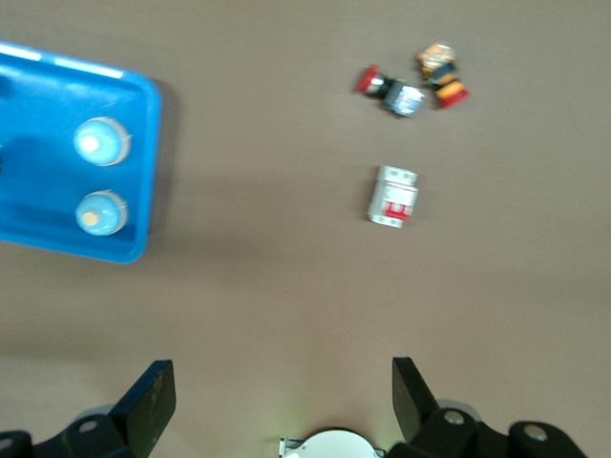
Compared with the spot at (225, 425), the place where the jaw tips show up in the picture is higher.
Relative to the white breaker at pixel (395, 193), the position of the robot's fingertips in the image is lower.
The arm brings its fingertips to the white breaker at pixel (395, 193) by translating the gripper 12.6 cm right, 7.1 cm up and 31.8 cm forward.
